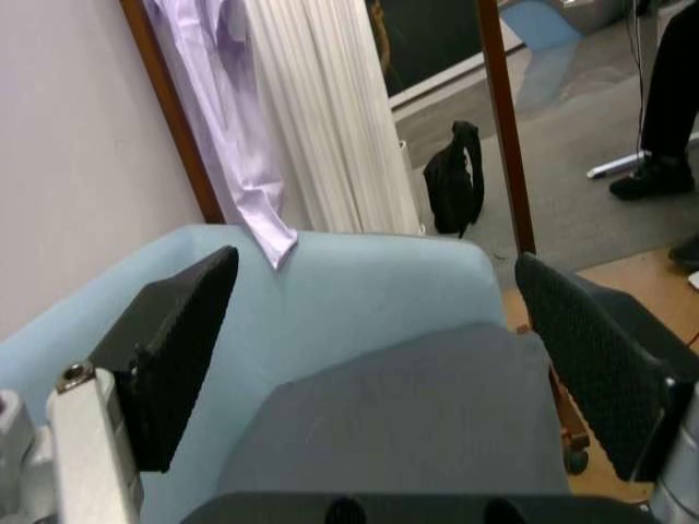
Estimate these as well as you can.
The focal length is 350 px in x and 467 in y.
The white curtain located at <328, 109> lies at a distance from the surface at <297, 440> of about 813 mm.
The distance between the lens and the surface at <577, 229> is 1440 mm.
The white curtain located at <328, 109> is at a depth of 1179 mm.
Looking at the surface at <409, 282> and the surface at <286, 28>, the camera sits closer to the surface at <409, 282>.
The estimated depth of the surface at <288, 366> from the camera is 832 mm.
